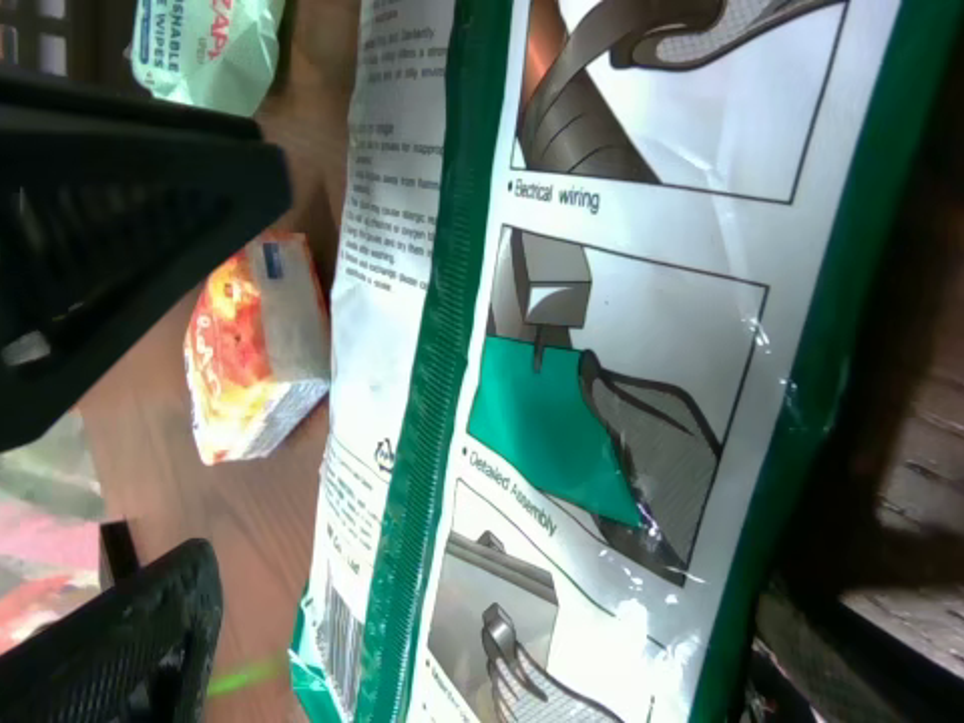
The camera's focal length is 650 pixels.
Project the fingertip-to-package @ (637,231) vector onto the approach axis: how long is it in centimeters? A rough figure will do.
Roughly 2 centimeters
Should the end effector go left or right so it's aligned with the package @ (637,231)?
Right
